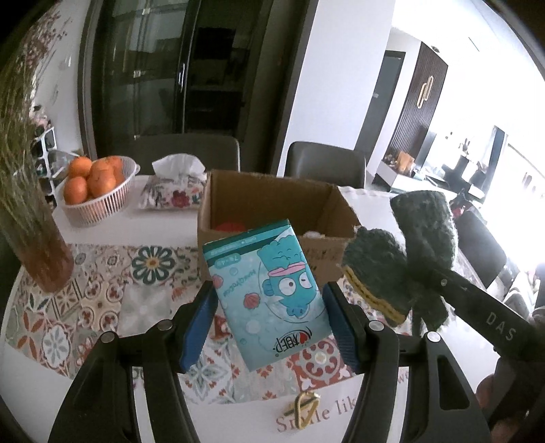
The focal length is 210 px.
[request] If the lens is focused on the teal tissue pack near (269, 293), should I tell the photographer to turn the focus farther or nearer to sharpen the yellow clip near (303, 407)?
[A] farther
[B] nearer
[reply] [A]
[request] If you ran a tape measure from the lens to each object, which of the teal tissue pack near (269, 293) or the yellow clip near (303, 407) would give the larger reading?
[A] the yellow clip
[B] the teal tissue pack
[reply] [A]
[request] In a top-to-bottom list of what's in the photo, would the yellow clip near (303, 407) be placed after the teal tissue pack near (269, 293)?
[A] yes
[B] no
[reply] [A]
